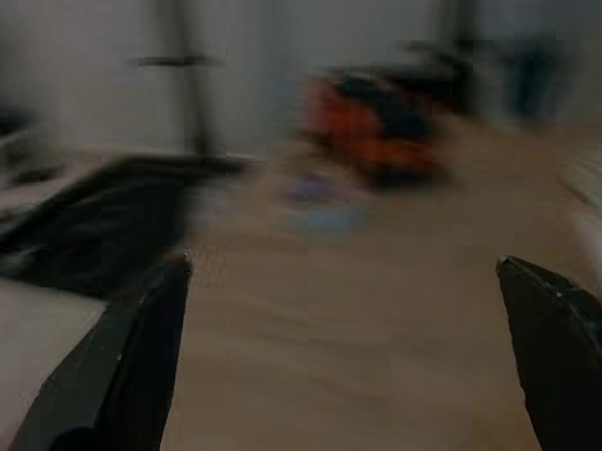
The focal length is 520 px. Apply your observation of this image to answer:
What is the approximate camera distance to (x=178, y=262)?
10.6cm

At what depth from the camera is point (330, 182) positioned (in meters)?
0.546

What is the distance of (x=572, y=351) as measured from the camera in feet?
0.256

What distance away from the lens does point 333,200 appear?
0.513 meters

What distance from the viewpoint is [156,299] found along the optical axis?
0.082 m

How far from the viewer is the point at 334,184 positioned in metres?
0.543

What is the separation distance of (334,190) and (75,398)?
0.471 metres

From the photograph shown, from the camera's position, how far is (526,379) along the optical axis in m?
0.094

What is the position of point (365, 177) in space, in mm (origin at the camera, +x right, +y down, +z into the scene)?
(67, -50, 537)

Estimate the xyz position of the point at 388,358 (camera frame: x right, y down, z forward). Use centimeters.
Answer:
(5.5, 8.4, 32.4)

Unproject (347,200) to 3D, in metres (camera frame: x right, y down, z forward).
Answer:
(0.046, -0.025, 0.513)

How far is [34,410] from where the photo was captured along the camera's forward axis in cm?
6.6

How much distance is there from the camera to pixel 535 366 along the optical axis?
90mm
